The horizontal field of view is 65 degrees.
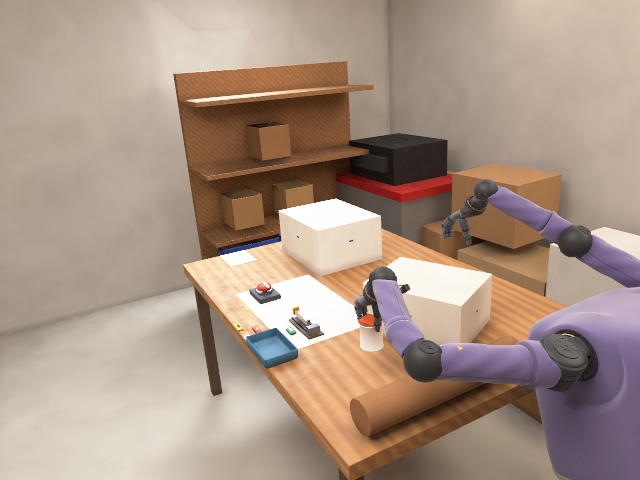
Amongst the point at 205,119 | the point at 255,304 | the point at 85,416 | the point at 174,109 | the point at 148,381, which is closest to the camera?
the point at 255,304

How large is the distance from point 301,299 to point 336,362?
494mm

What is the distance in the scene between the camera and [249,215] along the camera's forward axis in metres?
3.511

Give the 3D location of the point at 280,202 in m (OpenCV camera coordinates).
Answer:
(-0.290, -0.276, 3.719)

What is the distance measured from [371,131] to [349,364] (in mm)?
3270

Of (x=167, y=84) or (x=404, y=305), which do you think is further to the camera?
(x=167, y=84)

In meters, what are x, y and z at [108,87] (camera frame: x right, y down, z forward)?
(-1.445, -1.042, 3.458)

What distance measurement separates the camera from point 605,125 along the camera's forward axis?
286.3 cm

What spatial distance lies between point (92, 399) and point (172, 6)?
8.576 feet

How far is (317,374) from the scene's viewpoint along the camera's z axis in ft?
5.183

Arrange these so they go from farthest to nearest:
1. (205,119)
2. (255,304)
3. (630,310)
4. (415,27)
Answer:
(415,27), (205,119), (255,304), (630,310)

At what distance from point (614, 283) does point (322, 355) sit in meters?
1.552

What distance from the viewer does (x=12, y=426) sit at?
260.0 cm

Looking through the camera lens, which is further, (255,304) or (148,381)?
(148,381)

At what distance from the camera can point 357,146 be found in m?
3.824

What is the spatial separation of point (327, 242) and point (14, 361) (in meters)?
2.309

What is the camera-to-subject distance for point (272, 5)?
3844mm

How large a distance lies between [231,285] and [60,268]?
198.2 centimetres

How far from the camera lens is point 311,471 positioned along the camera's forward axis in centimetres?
218.0

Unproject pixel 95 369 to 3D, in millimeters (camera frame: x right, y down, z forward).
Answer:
(-1355, 782, 3056)

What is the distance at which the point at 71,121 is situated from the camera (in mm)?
3406

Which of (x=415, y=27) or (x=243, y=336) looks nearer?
(x=243, y=336)

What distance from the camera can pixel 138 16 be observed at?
343.3cm
